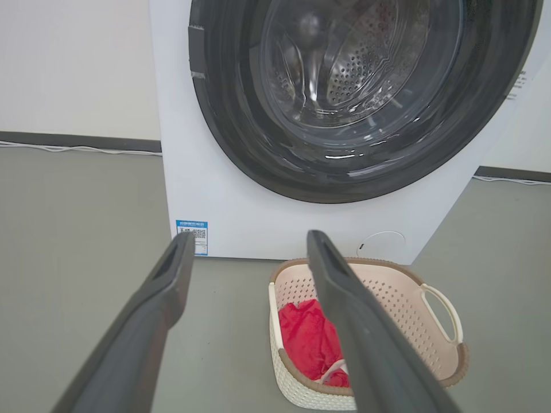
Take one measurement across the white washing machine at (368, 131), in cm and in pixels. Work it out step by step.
Actual span ≈ 62.4 cm
Edges: (160, 131), (501, 131)
Span in the image = 501 - 160 = 341 px
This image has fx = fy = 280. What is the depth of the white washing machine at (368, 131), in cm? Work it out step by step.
Distance = focal length × actual span / span in the image = 280 × 62.4 / 341 = 51.2 cm
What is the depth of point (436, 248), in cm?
80.9
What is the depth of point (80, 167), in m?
0.993
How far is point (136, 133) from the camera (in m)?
1.096
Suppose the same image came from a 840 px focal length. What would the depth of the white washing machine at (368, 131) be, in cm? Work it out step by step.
Distance = focal length × actual span / span in the image = 840 × 62.4 / 341 = 153.7 cm
